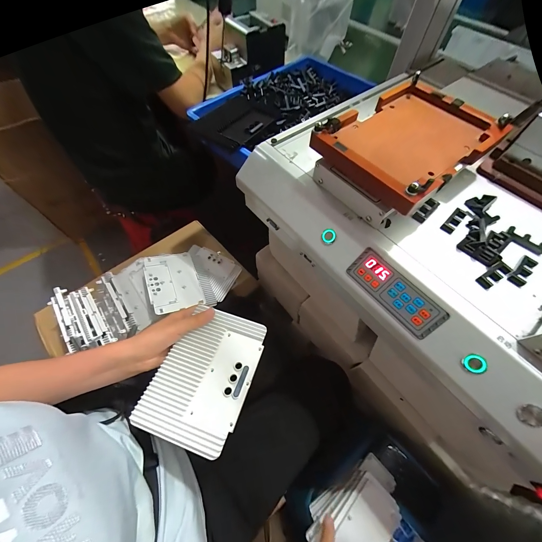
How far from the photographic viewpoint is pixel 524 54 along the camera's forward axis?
629mm

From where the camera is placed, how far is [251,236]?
109.3 cm

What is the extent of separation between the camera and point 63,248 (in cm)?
138.3

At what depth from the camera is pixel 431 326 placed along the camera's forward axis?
27.5cm

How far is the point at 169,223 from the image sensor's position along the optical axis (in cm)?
106.9

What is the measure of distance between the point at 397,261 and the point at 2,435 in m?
0.40

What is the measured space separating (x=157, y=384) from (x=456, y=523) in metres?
0.61

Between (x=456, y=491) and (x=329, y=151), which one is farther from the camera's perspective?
(x=456, y=491)

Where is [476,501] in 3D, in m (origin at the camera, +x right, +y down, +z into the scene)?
(0.388, 0.436, 0.462)

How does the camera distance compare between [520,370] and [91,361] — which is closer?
[520,370]

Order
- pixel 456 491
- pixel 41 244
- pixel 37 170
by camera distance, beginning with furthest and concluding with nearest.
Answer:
1. pixel 41 244
2. pixel 37 170
3. pixel 456 491

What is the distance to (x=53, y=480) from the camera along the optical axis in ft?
0.63

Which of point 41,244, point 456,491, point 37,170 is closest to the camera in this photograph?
point 456,491

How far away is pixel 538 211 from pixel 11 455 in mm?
623

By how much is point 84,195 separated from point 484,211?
51.99 inches

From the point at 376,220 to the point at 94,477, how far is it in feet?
1.29

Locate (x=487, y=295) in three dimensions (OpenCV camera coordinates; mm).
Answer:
(244, 28, 274)

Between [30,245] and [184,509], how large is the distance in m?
1.64

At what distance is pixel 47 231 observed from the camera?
1480 mm

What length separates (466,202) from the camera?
33.6 cm

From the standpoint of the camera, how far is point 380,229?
0.32 meters

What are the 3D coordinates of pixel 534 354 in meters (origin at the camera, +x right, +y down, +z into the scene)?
(0.259, 0.083, 0.240)

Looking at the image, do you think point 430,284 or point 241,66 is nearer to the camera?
point 430,284
